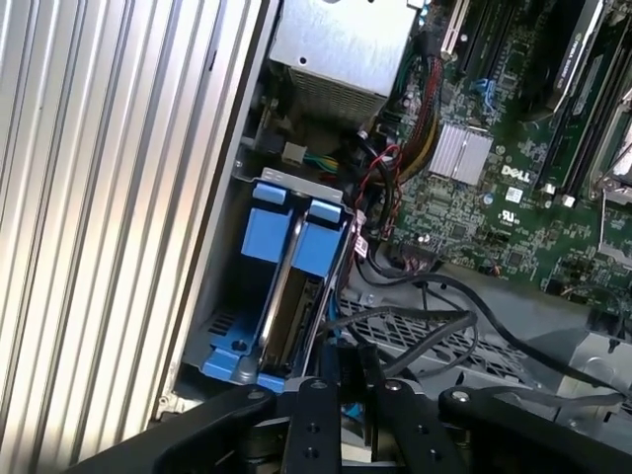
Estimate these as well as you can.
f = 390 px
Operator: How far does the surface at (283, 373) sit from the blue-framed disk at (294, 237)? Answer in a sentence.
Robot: The vector from the blue-framed disk at (294, 237) to the surface at (283, 373) has a length of 8.0 centimeters.
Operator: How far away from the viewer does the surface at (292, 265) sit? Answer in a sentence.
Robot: The z-distance from the camera to the surface at (292, 265) is 21.2 centimeters.
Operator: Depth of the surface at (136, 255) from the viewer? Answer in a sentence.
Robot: The image puts the surface at (136, 255) at a depth of 37.6 centimeters.
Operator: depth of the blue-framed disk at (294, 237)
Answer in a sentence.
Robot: From where the picture was taken, the blue-framed disk at (294, 237) is about 21.7 centimeters away.
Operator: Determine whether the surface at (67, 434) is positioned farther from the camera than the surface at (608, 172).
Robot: yes
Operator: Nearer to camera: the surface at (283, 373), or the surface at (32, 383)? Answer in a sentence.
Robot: In the depth comparison of the surface at (283, 373) and the surface at (32, 383), the closer one is the surface at (283, 373).
